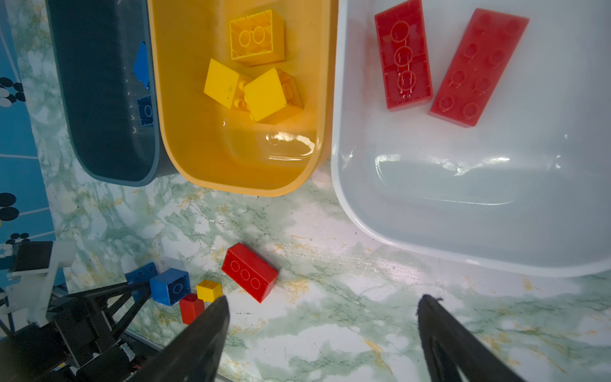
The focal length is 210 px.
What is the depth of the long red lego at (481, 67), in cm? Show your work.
Actual size ~ 3.2 cm
Edge pixels: (455, 55), (500, 76)
Size in pixels = sqrt((500 - 455)**2 + (76 - 55)**2) = 50 px
Distance from the camera = focal length * actual size / size in pixels = 210 * 3.2 / 50 = 13.4 cm
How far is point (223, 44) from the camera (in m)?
0.230
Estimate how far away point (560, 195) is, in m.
0.149
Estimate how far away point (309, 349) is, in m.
0.262
